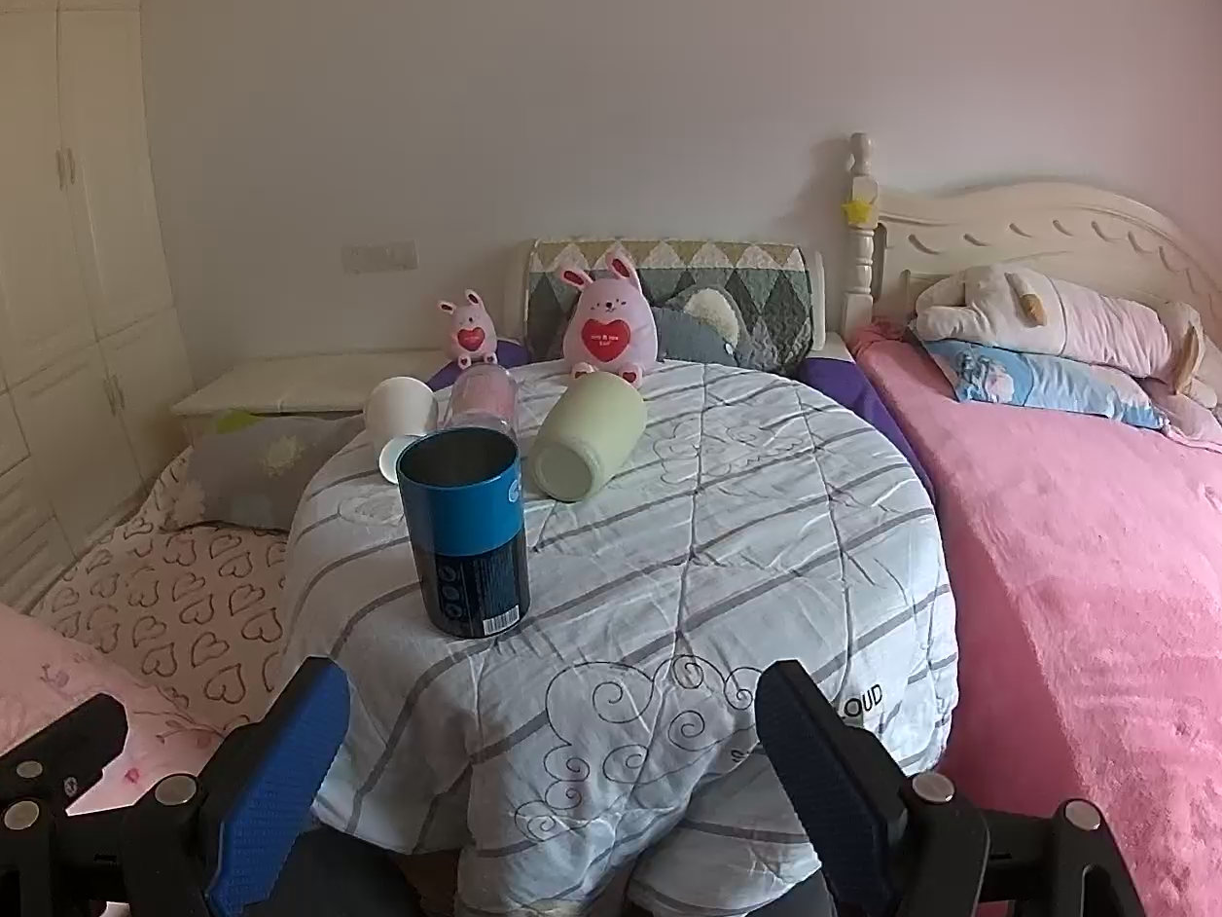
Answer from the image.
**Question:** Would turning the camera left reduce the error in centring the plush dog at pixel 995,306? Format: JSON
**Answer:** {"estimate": "no"}

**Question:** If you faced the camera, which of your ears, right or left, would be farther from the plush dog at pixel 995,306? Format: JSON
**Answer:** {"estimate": "right"}

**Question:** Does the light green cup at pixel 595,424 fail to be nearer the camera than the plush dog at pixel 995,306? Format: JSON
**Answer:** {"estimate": "no"}

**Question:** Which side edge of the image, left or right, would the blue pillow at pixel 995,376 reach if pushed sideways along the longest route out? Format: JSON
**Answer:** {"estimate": "left"}

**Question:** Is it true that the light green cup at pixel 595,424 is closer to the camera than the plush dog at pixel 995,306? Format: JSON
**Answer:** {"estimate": "yes"}

